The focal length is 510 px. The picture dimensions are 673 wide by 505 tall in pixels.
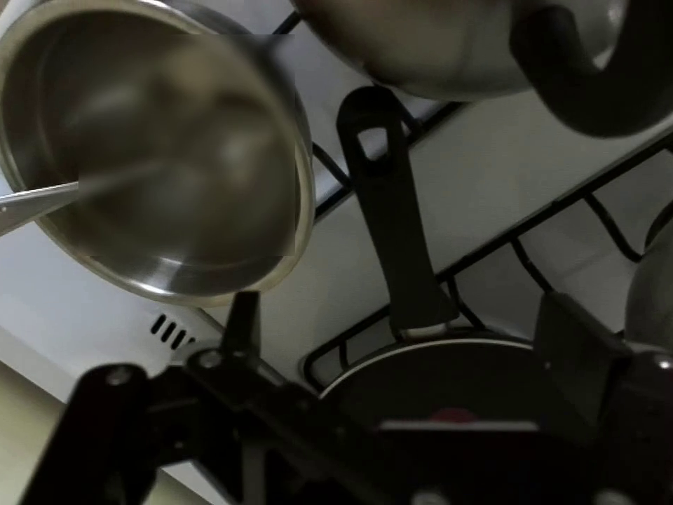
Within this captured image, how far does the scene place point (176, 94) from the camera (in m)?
0.316

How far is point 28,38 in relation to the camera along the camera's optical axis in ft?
0.748

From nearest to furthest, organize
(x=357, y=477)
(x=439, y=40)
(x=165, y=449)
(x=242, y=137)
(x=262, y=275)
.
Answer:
1. (x=357, y=477)
2. (x=165, y=449)
3. (x=439, y=40)
4. (x=262, y=275)
5. (x=242, y=137)

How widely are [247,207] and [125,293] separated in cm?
15.3

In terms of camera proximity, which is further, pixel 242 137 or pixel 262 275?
pixel 242 137

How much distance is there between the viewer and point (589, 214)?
37.9 centimetres

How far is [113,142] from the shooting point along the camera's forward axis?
12.31 inches

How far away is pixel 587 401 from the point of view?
0.136 meters

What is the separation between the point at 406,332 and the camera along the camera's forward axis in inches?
14.08

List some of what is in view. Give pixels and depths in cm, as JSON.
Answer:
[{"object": "spoon-like metal handle", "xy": [1, 216], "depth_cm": 25.9}]

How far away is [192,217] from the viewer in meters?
0.323

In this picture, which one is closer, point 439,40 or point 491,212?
point 439,40

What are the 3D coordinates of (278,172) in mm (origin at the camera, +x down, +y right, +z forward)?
(-46, -34, 299)

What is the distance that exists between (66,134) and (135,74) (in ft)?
0.177

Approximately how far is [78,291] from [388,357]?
0.231 m

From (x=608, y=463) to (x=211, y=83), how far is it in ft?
0.955

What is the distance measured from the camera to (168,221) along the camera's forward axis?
1.058 feet

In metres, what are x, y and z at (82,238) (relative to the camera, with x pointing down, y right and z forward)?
(-0.008, -0.147, 0.287)
